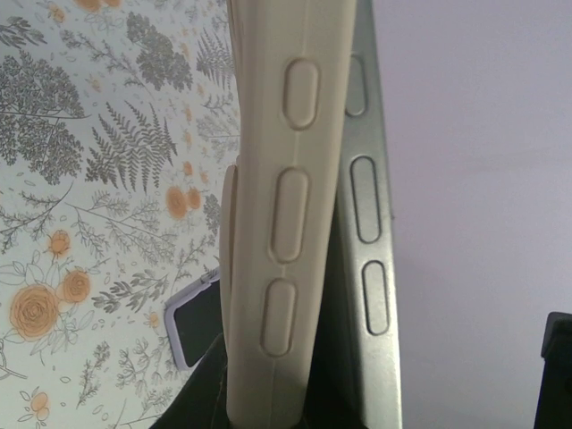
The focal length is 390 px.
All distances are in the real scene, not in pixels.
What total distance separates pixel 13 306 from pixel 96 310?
0.250 ft

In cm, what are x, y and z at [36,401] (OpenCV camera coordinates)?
(-18.1, 13.6, 26.4)

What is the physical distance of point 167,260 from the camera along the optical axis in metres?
0.429

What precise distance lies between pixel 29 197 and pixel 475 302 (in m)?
0.723

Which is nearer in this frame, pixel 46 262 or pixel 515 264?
pixel 46 262

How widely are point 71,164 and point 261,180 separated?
33.4 cm

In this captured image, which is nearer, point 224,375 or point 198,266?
point 224,375

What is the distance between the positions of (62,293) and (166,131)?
0.778 ft

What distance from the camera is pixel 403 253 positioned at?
2.460 ft

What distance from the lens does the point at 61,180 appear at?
1.015 ft

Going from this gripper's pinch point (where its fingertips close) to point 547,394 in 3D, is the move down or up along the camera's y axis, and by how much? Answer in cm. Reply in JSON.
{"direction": "down", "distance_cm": 3.7}

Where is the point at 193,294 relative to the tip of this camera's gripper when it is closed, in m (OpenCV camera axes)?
(-0.104, 0.061, 0.357)

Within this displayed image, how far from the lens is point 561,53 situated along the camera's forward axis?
0.627 metres

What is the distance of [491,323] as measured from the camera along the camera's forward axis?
2.389ft

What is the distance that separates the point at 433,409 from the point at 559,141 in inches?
21.29

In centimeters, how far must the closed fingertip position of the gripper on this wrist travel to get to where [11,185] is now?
26.8

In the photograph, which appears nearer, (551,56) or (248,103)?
(248,103)

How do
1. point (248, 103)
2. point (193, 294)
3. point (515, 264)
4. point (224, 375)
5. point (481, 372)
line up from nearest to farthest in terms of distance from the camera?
point (248, 103)
point (224, 375)
point (193, 294)
point (515, 264)
point (481, 372)

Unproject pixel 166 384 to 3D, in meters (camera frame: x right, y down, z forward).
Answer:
(-0.127, 0.180, 0.399)

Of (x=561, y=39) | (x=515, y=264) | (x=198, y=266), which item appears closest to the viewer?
(x=198, y=266)

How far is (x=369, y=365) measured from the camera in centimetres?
6.0

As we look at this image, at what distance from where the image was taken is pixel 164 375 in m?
0.397

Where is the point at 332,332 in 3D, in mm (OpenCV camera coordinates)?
(7, 19, 62)

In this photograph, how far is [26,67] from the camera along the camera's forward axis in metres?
0.292

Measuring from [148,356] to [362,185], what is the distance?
0.387m

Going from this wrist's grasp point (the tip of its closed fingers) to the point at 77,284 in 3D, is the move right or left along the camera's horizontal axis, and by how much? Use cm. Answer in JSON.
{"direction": "left", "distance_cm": 17.0}

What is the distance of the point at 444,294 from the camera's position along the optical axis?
74.3 centimetres
